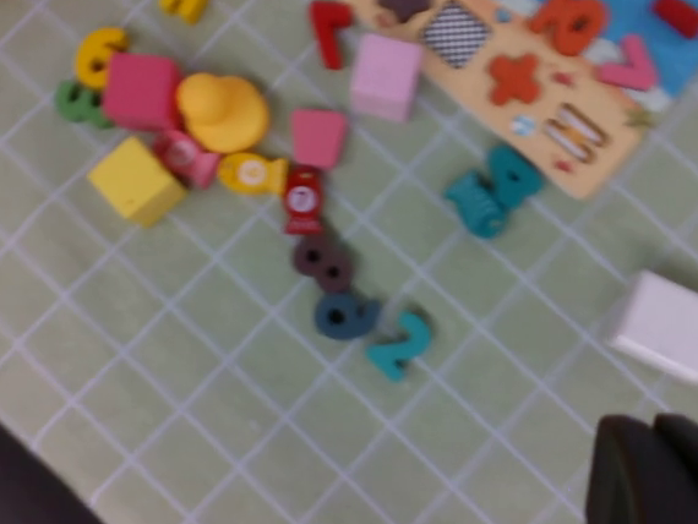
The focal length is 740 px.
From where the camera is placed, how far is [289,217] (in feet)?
1.472

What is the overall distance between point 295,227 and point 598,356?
0.649 feet

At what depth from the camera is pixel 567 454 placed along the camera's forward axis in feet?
1.441

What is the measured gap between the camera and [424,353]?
0.447m

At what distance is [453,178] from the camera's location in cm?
46.3

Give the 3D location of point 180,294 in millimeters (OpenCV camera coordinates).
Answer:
(-103, 20, 453)

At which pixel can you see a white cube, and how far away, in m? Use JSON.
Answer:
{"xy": [671, 326], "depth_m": 0.426}

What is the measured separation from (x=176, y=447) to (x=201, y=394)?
3.4cm

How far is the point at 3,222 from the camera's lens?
45.9 centimetres

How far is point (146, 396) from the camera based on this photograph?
445 millimetres

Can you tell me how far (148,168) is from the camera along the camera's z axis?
16.99 inches

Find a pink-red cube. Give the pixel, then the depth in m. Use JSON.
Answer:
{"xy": [141, 91], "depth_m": 0.431}

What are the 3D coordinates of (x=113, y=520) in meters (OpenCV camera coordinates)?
(-0.138, 0.152, 0.435)

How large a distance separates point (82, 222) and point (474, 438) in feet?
0.894

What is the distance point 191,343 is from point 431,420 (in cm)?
15.2

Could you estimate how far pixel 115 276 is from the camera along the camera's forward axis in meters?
0.454
